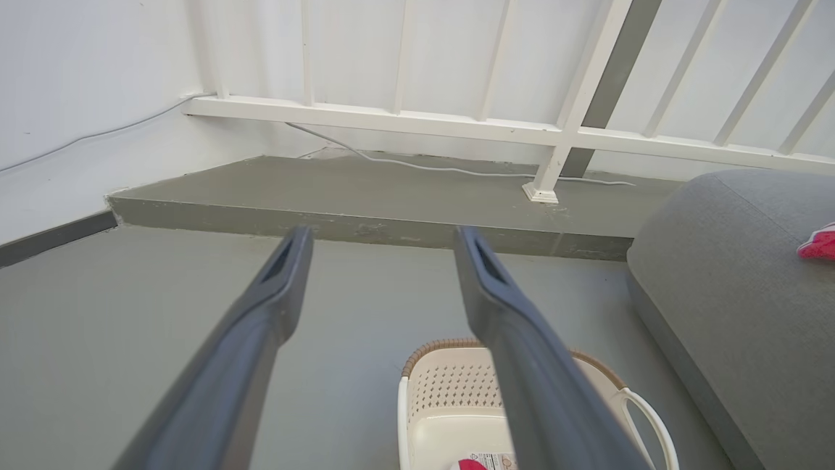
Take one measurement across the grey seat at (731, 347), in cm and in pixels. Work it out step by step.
Real size ≈ 41.7 cm
Edges: (731, 170), (731, 459)
Size in the image = 459 − 170 = 289 px
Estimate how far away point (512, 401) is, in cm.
7.0
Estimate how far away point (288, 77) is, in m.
0.904
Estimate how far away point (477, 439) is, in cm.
48.3
